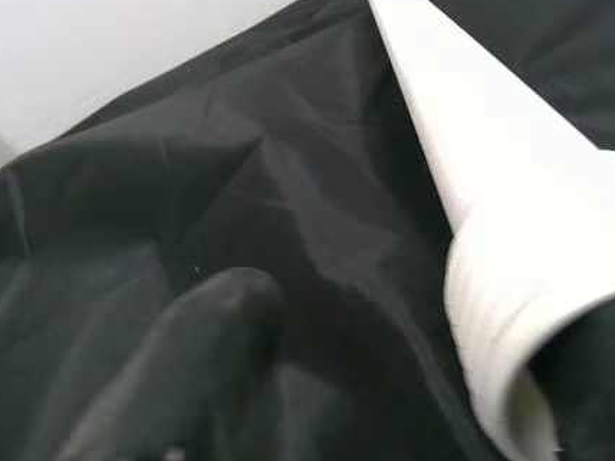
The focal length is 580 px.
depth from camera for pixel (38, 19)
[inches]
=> 17.1 inches
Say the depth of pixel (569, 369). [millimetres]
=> 70 millimetres
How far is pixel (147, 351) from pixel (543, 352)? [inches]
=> 2.0 inches
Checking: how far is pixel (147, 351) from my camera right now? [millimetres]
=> 72 millimetres
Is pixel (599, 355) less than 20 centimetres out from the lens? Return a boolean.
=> true
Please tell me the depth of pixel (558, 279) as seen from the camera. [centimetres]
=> 7.0 centimetres
